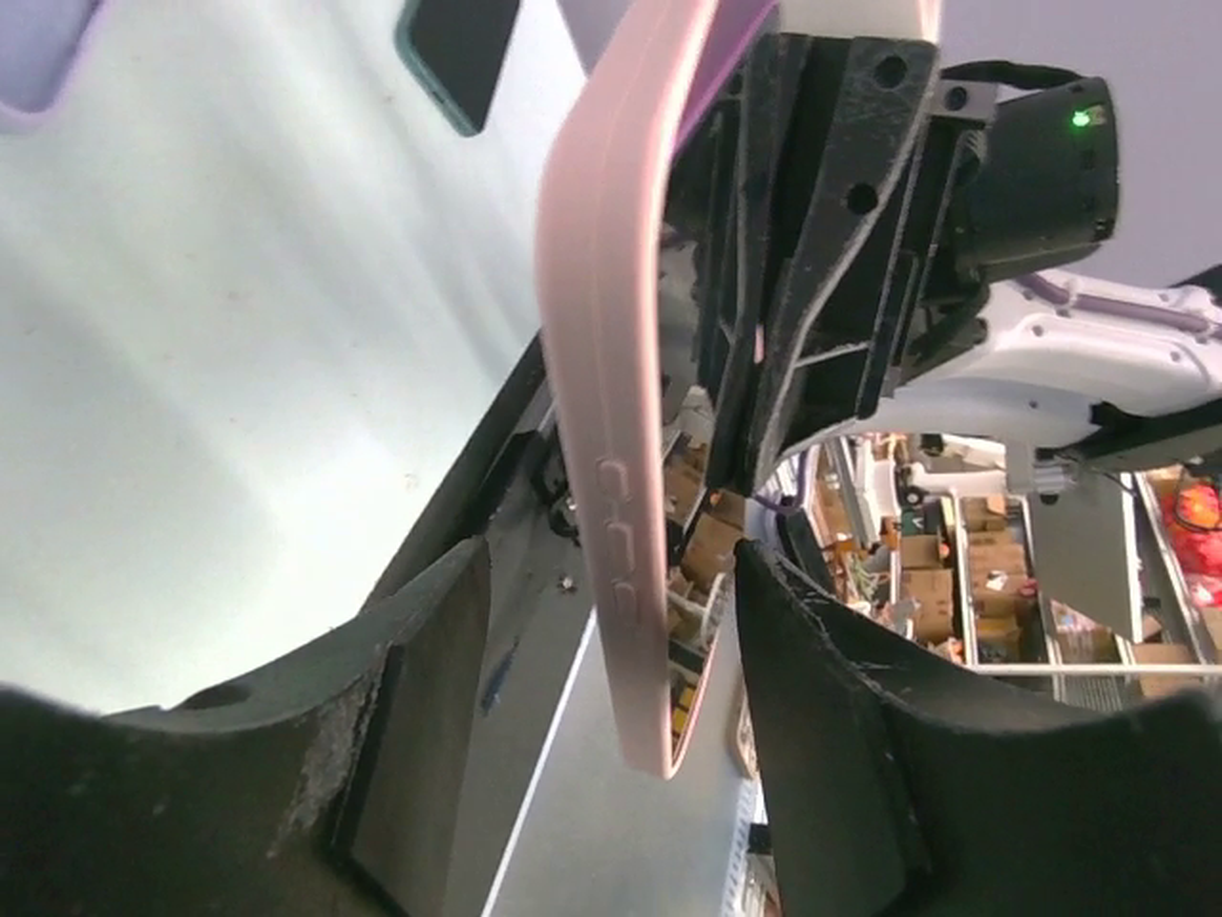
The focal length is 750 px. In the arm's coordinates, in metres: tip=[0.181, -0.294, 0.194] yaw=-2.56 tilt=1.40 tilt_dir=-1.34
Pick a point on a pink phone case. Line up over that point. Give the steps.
Pink phone case: pixel (600, 383)
Going straight down, the gripper lands at: (82, 606)
Gap right in the image ≈ -0.055 m (as if seen from straight overhead; perspective puts the point's pixel right of the landing spot)
Gap up in the image ≈ 0.010 m
Image right, in the arm's axes = (cos(yaw), sin(yaw)) = (cos(-2.56), sin(-2.56)) = (-0.836, -0.549)
Image up, in the arm's axes = (-sin(yaw), cos(yaw)) = (0.549, -0.836)
Move = gap right × image right + gap up × image up = -0.055 × (-0.836, -0.549) + 0.010 × (0.549, -0.836) = (0.051, 0.022) m
New position = tip + move = (0.181, -0.294) + (0.051, 0.022) = (0.232, -0.272) m
Length of the move = √(0.051² + 0.022²) = 0.056 m
Lined up to begin with (within 0.02 m)? 0.056 ≥ 0.02, so no
